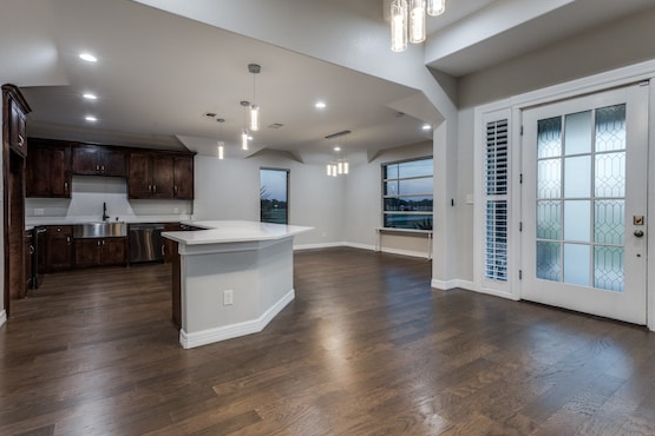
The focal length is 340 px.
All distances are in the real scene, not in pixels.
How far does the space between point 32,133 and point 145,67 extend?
14.7 ft

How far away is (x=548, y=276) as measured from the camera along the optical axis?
12.5 feet

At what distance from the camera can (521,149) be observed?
3.99m

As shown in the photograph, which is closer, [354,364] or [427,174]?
[354,364]

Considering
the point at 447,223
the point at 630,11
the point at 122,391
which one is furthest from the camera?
the point at 447,223

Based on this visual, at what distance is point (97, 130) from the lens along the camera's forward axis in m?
6.31

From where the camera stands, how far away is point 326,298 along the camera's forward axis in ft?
13.6

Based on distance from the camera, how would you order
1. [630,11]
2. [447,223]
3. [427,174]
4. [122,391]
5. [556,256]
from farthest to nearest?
[427,174], [447,223], [556,256], [630,11], [122,391]

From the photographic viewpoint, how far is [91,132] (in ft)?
20.9

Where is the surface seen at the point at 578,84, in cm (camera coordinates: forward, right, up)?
(345, 257, 137)

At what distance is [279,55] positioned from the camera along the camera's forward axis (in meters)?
3.17

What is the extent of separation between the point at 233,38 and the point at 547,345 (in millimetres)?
3620

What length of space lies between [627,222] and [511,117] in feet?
5.35

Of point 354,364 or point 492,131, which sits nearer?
point 354,364

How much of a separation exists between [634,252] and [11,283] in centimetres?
654

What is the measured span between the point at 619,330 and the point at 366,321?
226 cm

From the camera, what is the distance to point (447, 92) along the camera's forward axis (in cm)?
451

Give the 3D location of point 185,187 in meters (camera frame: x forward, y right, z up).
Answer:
(7.27, -3.02, 0.65)

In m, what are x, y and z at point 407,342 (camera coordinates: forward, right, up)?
(2.84, 0.67, -1.04)

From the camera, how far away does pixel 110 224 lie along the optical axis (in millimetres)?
6207

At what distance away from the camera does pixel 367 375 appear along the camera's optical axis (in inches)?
90.4

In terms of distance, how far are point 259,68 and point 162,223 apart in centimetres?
450

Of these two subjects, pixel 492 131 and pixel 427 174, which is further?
pixel 427 174
